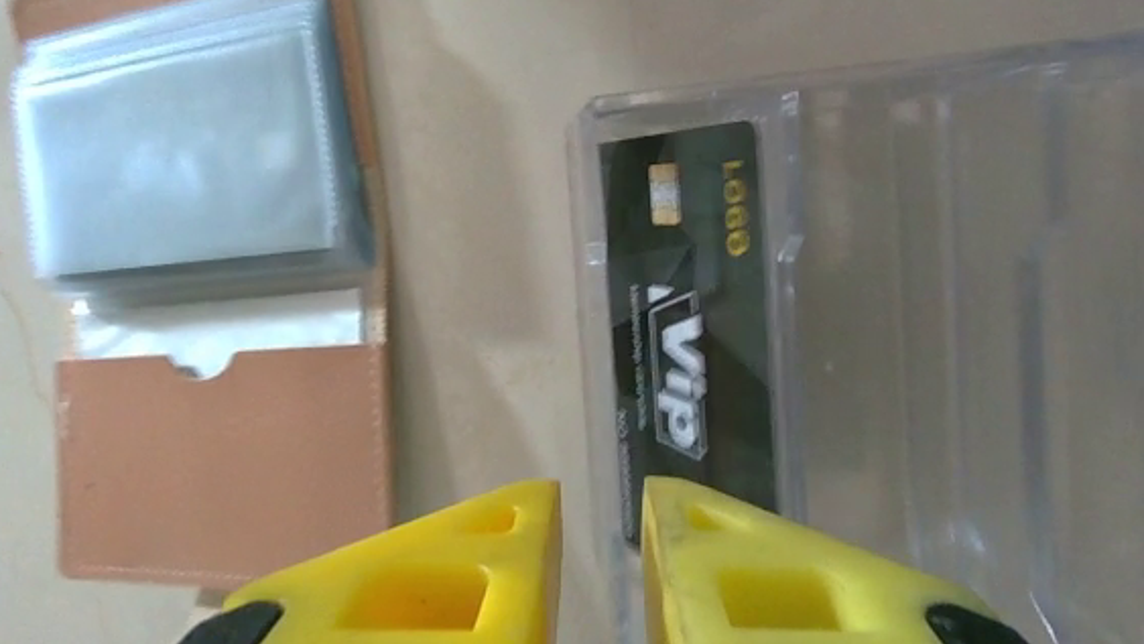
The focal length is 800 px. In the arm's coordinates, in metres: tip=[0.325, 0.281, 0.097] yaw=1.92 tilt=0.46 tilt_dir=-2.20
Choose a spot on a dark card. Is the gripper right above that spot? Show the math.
Dark card: at (687, 336)
Where the gripper would land: (677, 397)
Error right in the picture ≈ 0.001 m
Error up in the picture ≈ 0.011 m
Picture right, in the arm's axes = (cos(yaw), sin(yaw)) = (cos(1.92), sin(1.92)) = (-0.342, 0.940)
Picture up, in the arm's axes = (-sin(yaw), cos(yaw)) = (-0.940, -0.342)
Move = error right × picture right + error up × picture up = 0.001 × (-0.342, 0.940) + 0.011 × (-0.940, -0.342) = (-0.011, -0.003) m
Goal = tip + move = (0.325, 0.281) + (-0.011, -0.003) = (0.314, 0.278) m
Distance to move = √((-0.011)² + (-0.003)²) = 0.011 m
Lined up (within 0.02 m)? 0.011 < 0.02, so yes
